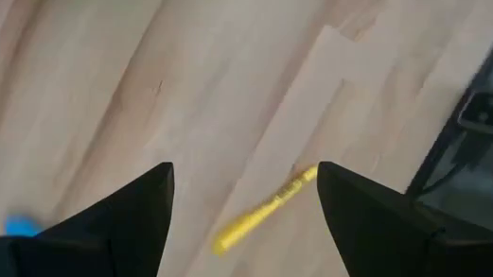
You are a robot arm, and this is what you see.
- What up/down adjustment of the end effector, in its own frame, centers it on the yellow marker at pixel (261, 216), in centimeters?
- It's 13.8cm down.
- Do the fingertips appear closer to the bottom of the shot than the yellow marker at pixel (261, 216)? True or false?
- False.
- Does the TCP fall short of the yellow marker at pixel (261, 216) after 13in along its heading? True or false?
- False.
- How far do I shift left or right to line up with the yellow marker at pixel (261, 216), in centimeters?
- My estimate is 3.0cm to the right.
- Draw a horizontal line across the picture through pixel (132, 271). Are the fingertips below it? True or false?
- False.
